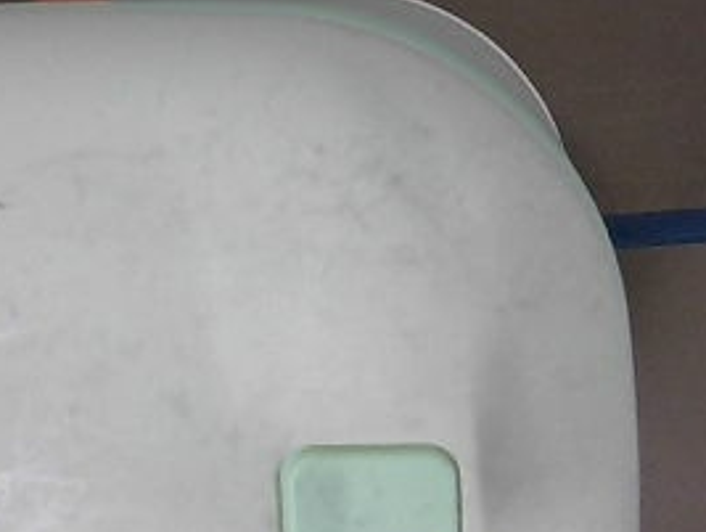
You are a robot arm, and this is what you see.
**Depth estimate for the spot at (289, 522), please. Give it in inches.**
Depth: 7.0 inches.

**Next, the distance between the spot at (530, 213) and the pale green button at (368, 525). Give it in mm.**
Around 50 millimeters.

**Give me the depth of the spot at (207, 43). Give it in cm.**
About 17.5 centimeters.

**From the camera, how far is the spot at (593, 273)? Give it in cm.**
It's about 17.9 centimeters away.

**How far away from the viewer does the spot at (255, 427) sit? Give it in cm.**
Around 17.5 centimeters.

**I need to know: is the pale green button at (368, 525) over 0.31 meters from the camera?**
nope

